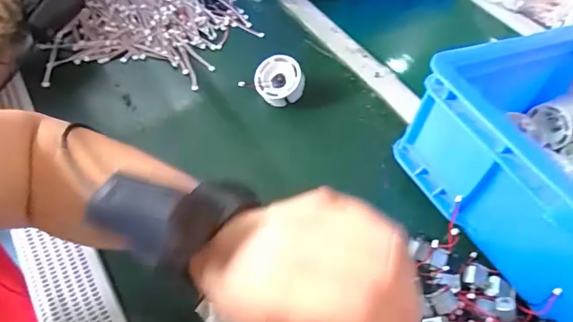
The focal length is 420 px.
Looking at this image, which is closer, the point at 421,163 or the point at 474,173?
the point at 474,173

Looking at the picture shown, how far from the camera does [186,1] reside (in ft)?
1.960

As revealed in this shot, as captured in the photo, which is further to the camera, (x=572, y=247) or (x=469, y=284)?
(x=469, y=284)

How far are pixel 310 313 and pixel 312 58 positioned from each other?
46.3 centimetres

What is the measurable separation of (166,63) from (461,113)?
362 mm

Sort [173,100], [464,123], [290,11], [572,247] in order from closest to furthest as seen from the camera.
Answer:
[572,247] → [464,123] → [173,100] → [290,11]

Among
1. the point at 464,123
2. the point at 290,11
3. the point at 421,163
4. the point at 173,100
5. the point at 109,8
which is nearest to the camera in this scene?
the point at 464,123

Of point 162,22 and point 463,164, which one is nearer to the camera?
point 463,164

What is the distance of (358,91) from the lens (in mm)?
529

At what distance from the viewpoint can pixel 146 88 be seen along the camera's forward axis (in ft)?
1.674

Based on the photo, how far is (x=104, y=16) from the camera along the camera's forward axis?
558 millimetres

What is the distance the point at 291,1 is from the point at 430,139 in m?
0.364

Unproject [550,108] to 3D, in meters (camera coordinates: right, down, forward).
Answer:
(0.301, -0.060, 0.472)

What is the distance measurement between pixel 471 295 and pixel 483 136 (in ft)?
0.469

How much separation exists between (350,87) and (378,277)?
40.3cm

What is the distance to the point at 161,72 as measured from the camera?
530 mm

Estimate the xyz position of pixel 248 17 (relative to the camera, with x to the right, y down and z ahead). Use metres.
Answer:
(-0.055, -0.208, 0.612)

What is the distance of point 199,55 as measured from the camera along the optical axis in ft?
1.819

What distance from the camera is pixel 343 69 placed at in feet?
1.851

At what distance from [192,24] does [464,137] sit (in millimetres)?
389

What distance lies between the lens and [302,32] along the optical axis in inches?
23.98

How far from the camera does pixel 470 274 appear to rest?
38.3 centimetres

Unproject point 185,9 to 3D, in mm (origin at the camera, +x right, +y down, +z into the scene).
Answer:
(-140, -211, 590)
